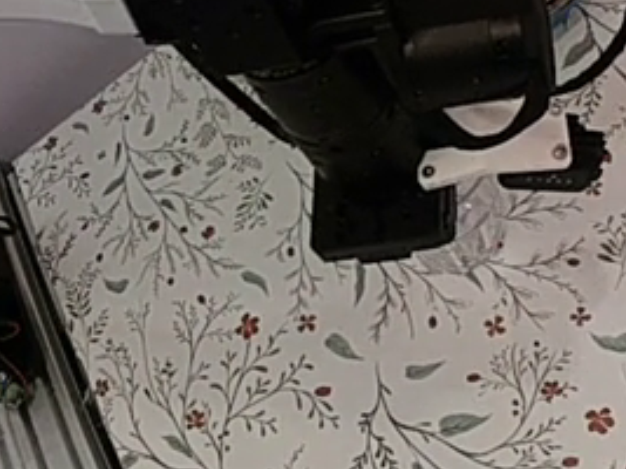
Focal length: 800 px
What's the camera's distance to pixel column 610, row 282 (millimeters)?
approx. 478 mm
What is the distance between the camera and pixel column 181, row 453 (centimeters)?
approx. 54.1 cm
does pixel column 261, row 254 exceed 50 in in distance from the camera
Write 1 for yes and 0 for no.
0
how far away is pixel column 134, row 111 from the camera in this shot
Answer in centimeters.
approx. 75.3 cm
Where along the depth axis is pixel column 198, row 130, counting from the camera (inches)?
approx. 27.6 in
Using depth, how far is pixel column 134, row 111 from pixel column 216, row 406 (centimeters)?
approx. 33.1 cm
